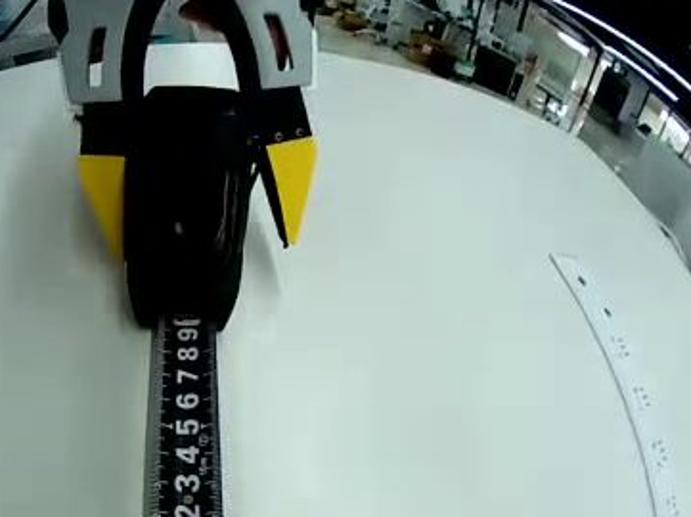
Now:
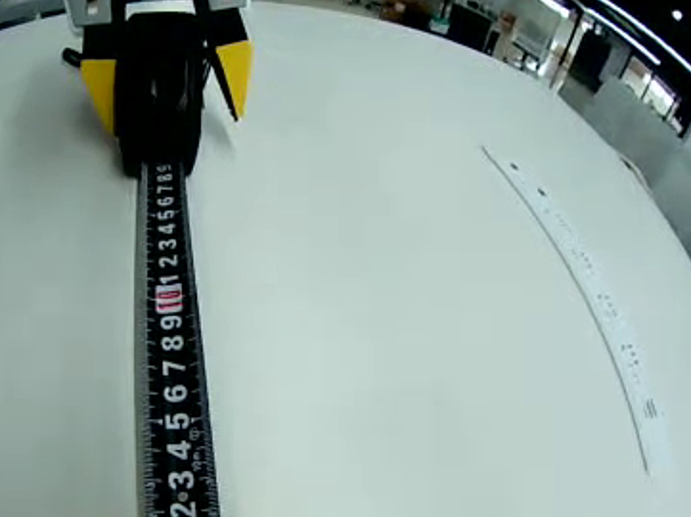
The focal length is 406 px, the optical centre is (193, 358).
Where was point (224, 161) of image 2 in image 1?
[269, 301]
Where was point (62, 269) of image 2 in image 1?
[53, 471]
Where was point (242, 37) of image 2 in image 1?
[303, 131]
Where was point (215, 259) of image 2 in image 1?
[249, 477]
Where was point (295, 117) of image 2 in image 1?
[353, 228]
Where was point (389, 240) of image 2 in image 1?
[460, 429]
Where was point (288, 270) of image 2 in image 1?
[339, 493]
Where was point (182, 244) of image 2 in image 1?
[209, 474]
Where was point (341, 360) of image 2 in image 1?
out of view
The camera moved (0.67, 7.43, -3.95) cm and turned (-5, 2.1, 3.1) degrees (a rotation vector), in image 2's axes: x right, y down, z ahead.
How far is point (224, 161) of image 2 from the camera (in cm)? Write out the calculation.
In image 1: (269, 301)
Lens distortion: too large to triangulate
Depth by eye ≈ 21.8 cm
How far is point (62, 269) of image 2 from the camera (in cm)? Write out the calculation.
In image 1: (53, 471)
Lens distortion: too large to triangulate
Depth by eye ≈ 18.0 cm
